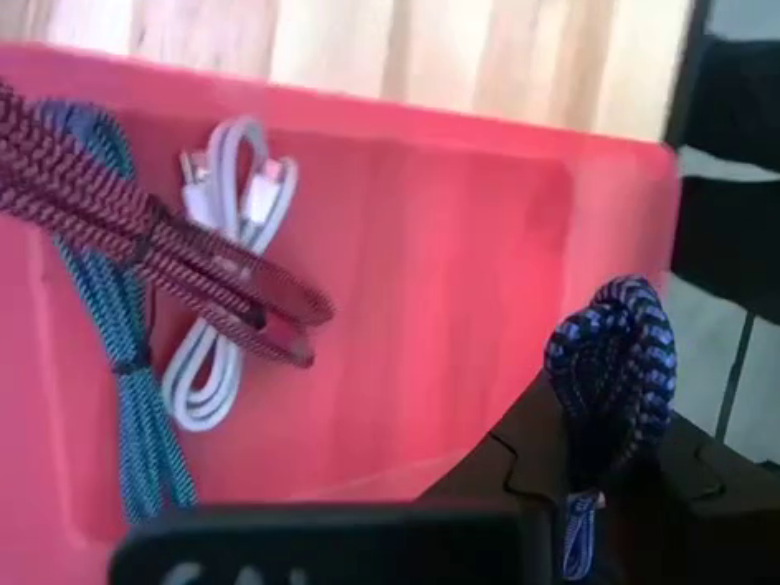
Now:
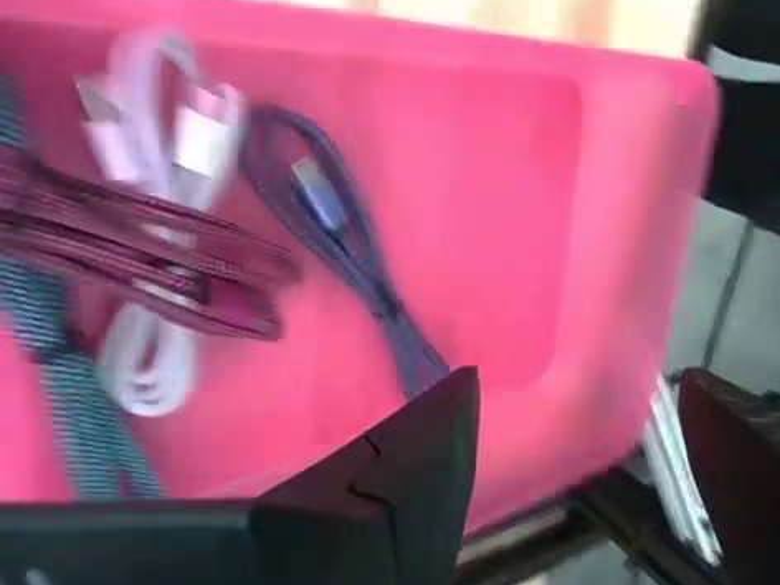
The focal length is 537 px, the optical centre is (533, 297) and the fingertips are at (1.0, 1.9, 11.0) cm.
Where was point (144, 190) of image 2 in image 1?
[221, 235]
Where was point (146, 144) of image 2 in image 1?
[225, 202]
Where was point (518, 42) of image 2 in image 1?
[517, 130]
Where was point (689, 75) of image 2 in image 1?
[662, 157]
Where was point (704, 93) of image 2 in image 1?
[668, 170]
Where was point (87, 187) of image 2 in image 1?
[187, 226]
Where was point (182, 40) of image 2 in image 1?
[259, 126]
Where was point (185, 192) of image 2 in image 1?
[247, 242]
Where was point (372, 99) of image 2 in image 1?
[397, 179]
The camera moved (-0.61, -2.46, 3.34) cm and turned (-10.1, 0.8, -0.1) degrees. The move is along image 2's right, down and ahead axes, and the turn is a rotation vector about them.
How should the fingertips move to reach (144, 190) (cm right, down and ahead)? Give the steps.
Match in image 1: (221, 235)
Lens distortion: small
Without the rotation = (221, 235) rotated by (10.1, -0.8, 0.1) degrees = (199, 134)
Shift in y = 134 - 190 = -56 px
Pixels from centre = 134 - 297 = -163 px
Depth = (focal length · move down - pixels from centre · move ahead) / shift = (537 · (-2.46) - (-163) · 3.34) / (-56) = (-1321.02 - (-544.42)) / (-56) = -776.6 / (-56) = 13.9 cm
Right of the camera = (x - centre x) · depth / focal length = (144 - 533) · 13.9 / 537 = -10.1 cm
Down from the camera = (y - centre y) · depth / focal length = (190 - 297) · 13.9 / 537 = -2.8 cm
Offset = (right, down, depth) - fingertips = (-10.1, -2.8, 13.9) - (1.0, 1.9, 11.0) = (-11.1, -4.7, 2.9) cm
Between the fingers? no
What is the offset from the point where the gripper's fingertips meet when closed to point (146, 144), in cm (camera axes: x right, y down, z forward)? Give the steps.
Match in image 1: (225, 202)
Lens distortion: small
Without the rotation = (225, 202) rotated by (10.1, -0.8, 0.1) degrees = (200, 98)
Shift in x = 200 - 146 = 54 px
Pixels from centre = 200 - 533 = -333 px
Depth = (focal length · move right - pixels from centre · move ahead) / shift = (537 · (-0.61) - (-333) · 3.34) / 54 = (-327.57 - (-1112.22)) / 54 = 784.65 / 54 = 14.5 cm
Right of the camera ≈ -10.6 cm
Down from the camera ≈ -4.2 cm
Offset = (right, down, depth) - fingertips = (-10.6, -4.2, 14.5) - (1.0, 1.9, 11.0) = (-11.6, -6.1, 3.5) cm
Between the fingers? no
